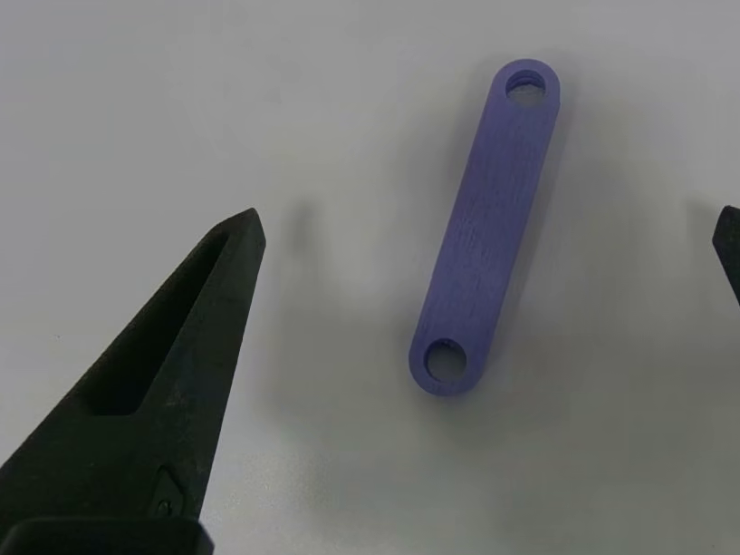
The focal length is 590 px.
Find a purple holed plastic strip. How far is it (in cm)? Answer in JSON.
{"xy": [516, 124], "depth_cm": 14.9}
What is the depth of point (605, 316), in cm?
14.2
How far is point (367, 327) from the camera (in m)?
0.148
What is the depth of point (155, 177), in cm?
16.5
